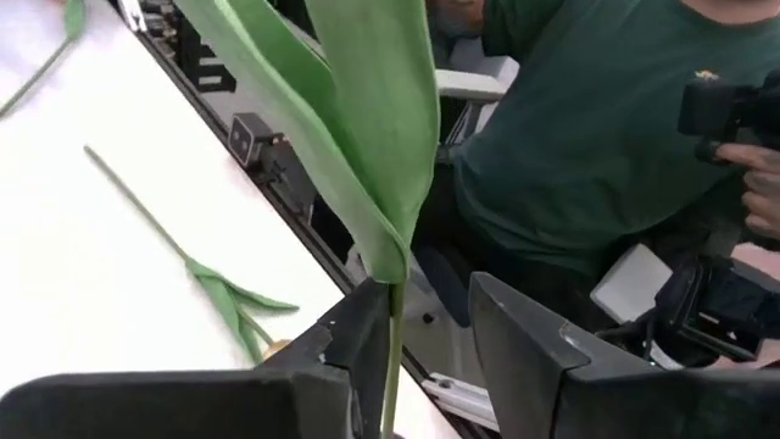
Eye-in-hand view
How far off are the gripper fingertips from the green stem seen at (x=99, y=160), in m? 0.414
